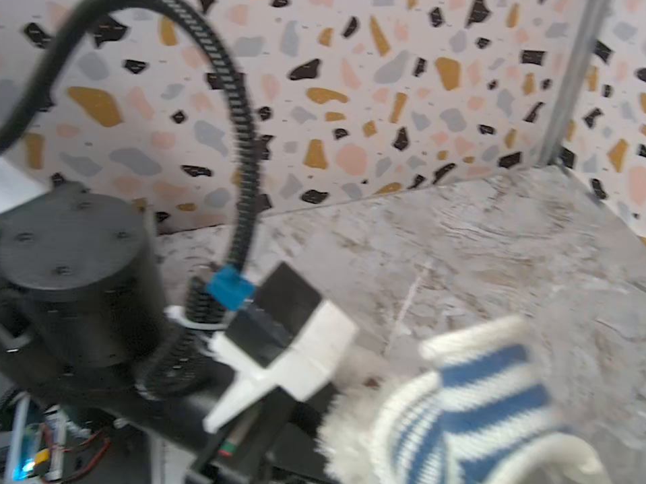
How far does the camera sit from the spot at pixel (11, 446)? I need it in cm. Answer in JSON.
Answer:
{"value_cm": 49.3}
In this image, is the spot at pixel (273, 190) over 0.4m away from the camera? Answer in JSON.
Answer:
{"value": true}
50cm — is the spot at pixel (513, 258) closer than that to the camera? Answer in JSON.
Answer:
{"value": false}
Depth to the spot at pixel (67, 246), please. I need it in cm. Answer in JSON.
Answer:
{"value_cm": 23.3}
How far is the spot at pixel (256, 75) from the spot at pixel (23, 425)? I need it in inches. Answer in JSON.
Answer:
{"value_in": 18.3}
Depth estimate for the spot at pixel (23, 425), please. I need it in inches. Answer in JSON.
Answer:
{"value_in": 20.0}
